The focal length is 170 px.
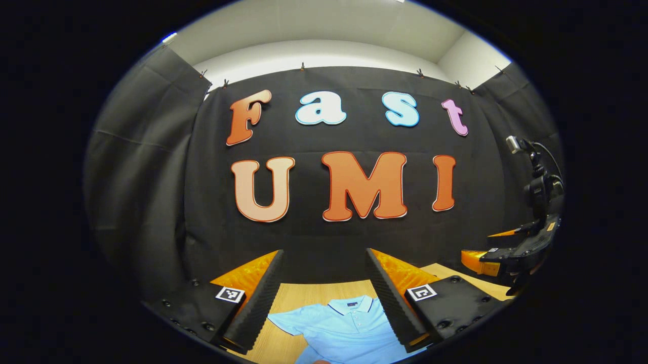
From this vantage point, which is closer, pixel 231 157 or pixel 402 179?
pixel 402 179

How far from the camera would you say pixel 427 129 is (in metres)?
0.678

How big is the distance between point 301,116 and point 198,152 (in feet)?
2.174

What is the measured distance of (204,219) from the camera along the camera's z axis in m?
0.678

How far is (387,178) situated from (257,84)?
3.245ft

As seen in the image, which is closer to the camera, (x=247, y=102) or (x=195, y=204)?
(x=195, y=204)

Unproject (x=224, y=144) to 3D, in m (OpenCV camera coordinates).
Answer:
(-0.562, -0.265, 0.764)

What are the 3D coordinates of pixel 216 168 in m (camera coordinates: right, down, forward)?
(-0.584, -0.105, 0.735)

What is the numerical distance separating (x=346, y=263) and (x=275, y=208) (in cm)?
43.1

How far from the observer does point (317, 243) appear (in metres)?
0.661

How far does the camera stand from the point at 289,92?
74.2 centimetres

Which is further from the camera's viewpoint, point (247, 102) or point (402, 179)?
point (247, 102)

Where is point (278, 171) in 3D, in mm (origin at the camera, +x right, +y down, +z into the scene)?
(-200, -71, 682)

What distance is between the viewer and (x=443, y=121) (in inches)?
26.82

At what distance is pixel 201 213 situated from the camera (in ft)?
2.235

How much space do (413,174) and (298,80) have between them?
2.801 feet

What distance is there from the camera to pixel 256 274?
98 mm

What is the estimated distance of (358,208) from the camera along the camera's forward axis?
658 millimetres

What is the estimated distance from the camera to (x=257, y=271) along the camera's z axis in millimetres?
103

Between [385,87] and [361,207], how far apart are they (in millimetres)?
755

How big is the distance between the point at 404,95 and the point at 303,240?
1.003 metres
